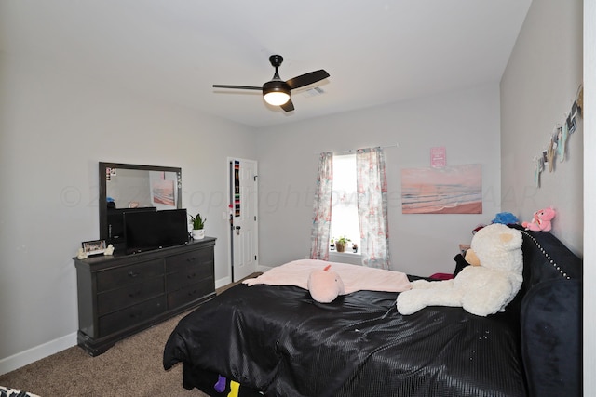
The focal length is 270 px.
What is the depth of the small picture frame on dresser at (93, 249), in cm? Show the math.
Edge pixels: (81, 248), (106, 245)
Physical span ≈ 26.0 cm
Span in pixels = √((106 − 81)² + (248 − 245)²) = 25 px
Distance = focal length × physical span ÷ span in pixels = 270 × 26.0 ÷ 25 = 280.8 cm
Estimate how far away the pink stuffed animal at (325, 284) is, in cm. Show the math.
Edge pixels: (316, 270), (331, 302)
Physical span ≈ 26.5 cm
Span in pixels = √((331 − 316)² + (302 − 270)²) = 35 px
Distance = focal length × physical span ÷ span in pixels = 270 × 26.5 ÷ 35 = 204.4 cm
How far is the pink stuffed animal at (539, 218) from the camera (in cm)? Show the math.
Edge pixels: (522, 223), (552, 222)
Physical span ≈ 17.2 cm
Span in pixels = √((552 − 522)² + (223 − 222)²) = 30 px
Distance = focal length × physical span ÷ span in pixels = 270 × 17.2 ÷ 30 = 154.8 cm
